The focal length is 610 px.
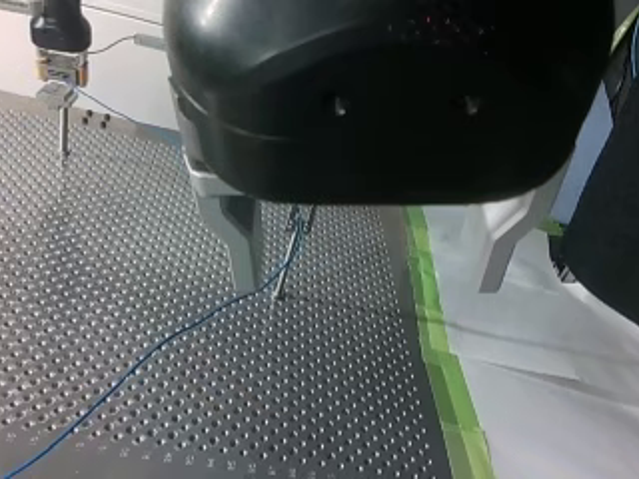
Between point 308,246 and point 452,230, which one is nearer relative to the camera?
point 308,246

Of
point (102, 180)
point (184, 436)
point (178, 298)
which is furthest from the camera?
point (102, 180)

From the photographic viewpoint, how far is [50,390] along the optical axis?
0.59 metres

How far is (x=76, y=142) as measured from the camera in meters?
0.97

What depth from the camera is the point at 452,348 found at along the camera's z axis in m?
0.81

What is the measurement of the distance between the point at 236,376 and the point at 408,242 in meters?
0.43

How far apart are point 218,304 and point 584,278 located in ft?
2.18

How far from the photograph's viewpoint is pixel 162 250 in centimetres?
81.0

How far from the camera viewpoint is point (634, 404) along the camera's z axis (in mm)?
821

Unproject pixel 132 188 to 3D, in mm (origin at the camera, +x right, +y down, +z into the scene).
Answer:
(-278, -76, 906)

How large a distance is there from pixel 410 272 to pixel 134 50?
36.48 inches

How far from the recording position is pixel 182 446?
0.58 meters

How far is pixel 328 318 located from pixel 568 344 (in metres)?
0.38

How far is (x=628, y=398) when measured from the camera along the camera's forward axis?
828 millimetres

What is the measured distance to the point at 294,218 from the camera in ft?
2.42

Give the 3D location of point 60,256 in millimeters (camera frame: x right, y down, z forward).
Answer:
(-318, 21, 748)

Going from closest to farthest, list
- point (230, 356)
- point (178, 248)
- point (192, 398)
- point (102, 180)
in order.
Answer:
point (192, 398)
point (230, 356)
point (178, 248)
point (102, 180)

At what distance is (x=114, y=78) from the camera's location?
149.0 cm

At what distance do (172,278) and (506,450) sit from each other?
0.45 m

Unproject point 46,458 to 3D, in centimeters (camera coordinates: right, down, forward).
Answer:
(-24.1, 19.4, 53.4)

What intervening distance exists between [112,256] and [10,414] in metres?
0.26

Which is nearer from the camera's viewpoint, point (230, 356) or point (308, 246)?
point (230, 356)

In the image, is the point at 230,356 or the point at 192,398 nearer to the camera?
the point at 192,398
